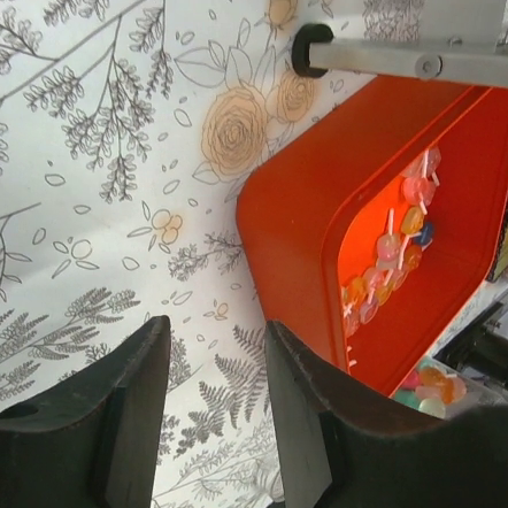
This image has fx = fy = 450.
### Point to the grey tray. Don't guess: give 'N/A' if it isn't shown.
N/A

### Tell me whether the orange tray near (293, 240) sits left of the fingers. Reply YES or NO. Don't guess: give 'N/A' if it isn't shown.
NO

